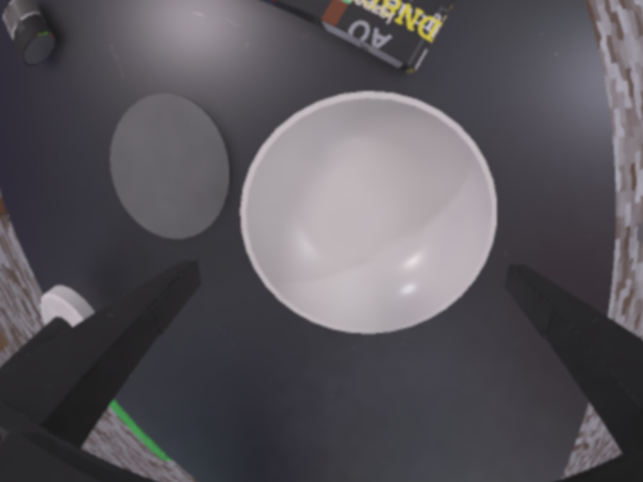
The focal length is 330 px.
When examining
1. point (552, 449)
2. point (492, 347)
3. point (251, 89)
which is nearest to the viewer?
point (251, 89)

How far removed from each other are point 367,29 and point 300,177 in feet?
0.299

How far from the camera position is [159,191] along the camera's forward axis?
8.27 inches

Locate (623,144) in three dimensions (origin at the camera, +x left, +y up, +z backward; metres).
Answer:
(-1.152, 0.330, -0.841)

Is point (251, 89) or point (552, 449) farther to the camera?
point (552, 449)

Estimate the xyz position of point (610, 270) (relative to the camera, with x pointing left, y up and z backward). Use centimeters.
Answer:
(-23.9, -3.5, -20.2)

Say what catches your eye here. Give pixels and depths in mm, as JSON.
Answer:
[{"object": "bowl", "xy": [368, 212], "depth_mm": 199}, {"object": "coaster", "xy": [170, 165], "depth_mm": 202}, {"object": "battery", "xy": [31, 32], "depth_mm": 147}]

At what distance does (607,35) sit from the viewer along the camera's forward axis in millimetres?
690

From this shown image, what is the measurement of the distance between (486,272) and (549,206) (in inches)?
2.54

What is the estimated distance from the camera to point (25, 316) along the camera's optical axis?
164.0 cm

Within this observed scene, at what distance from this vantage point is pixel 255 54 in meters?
0.172

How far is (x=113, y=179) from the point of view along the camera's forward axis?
8.31 inches

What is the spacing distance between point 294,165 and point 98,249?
0.644ft

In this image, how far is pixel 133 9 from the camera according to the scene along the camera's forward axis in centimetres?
16.4

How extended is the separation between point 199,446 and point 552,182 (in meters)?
0.466

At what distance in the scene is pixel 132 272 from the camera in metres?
0.247

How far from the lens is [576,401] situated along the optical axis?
0.270 metres
